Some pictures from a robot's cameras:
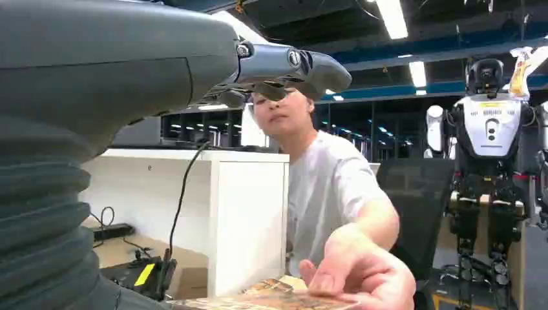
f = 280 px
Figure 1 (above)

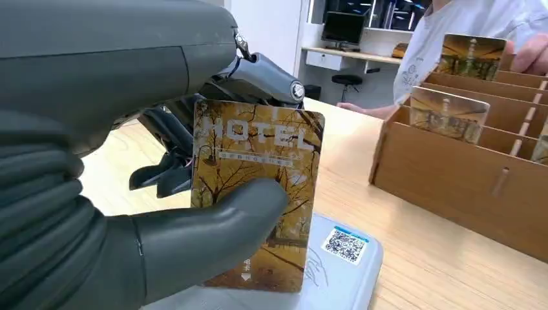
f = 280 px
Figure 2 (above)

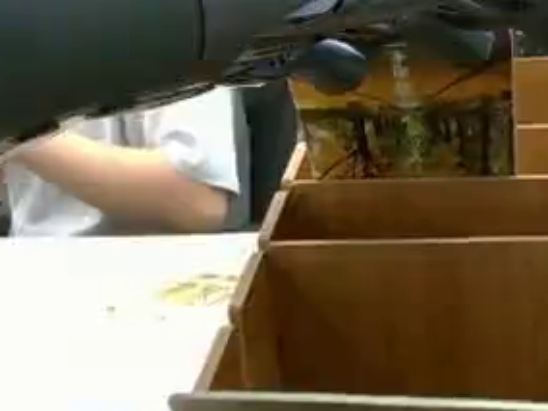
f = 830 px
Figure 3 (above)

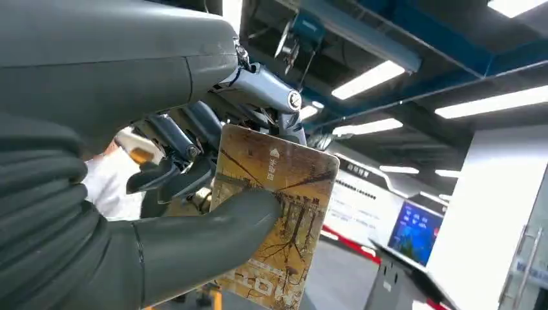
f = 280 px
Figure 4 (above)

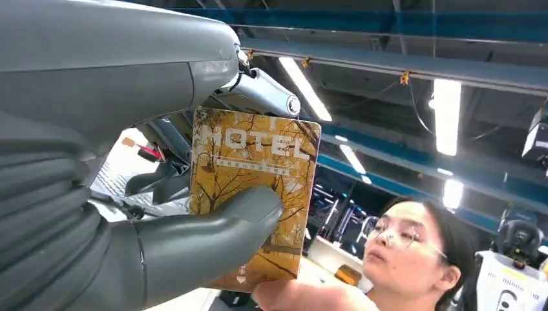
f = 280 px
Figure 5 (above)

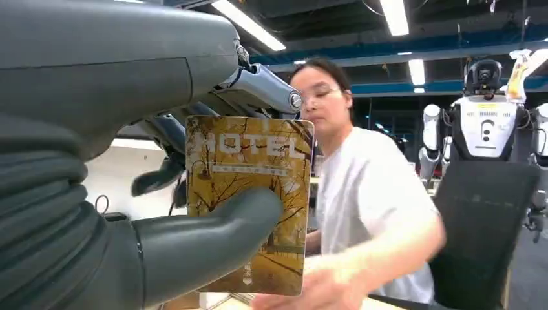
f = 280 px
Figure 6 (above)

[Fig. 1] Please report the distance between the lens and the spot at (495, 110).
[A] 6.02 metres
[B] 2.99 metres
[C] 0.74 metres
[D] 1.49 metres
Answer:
D
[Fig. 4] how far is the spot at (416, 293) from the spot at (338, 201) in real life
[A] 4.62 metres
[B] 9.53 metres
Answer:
A
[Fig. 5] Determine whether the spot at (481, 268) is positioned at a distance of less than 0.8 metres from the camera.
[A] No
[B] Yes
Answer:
A
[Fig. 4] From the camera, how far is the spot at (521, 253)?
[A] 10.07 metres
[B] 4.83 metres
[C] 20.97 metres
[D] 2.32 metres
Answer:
D
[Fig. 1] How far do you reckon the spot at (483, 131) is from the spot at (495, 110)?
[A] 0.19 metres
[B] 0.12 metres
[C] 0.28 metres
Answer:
B
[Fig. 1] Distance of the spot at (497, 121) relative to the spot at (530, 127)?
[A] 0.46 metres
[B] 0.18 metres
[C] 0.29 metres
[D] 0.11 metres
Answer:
B
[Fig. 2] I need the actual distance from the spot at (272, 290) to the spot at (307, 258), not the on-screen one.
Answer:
0.02 metres.
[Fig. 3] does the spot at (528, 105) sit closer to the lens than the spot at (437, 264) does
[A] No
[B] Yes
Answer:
A
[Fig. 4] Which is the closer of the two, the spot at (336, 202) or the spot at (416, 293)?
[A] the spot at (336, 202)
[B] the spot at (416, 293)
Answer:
B
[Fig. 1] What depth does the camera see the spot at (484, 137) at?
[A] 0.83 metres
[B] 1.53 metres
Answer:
B
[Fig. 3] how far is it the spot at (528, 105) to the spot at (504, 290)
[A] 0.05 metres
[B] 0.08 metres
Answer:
B
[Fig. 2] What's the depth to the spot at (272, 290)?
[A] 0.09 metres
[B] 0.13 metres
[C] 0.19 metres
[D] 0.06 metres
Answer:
B
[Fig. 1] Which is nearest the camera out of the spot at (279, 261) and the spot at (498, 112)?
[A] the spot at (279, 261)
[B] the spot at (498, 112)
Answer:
A
